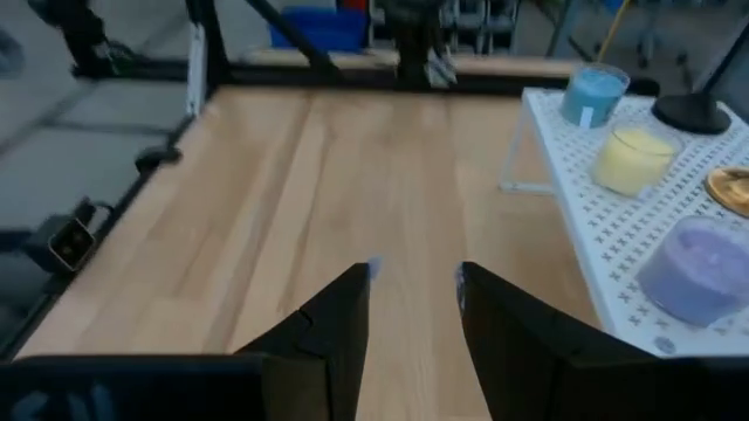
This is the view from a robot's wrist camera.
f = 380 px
whats the distance to the cup seen at [599, 82] from the gripper fingers
(in cm)
Looks like 35.8 centimeters.
Which direction and how far sideways to align the fingertips with the small yellow candle seen at [636, 156]? (in cm)
18.0 centimeters right or so.
In the approach direction, what's the distance between the fingertips and the purple-blue candle seen at [693, 276]? (in cm)
About 8.3 centimeters along the axis.
How far is it, along the gripper's heading, from the fingertips to the small yellow candle seen at [636, 156]? (in cm)
About 17.8 centimeters, forward only.
Lateral shift needed to align the end effector with the purple-blue candle seen at [693, 276]? (in cm)
I'd say 16.1 centimeters right.
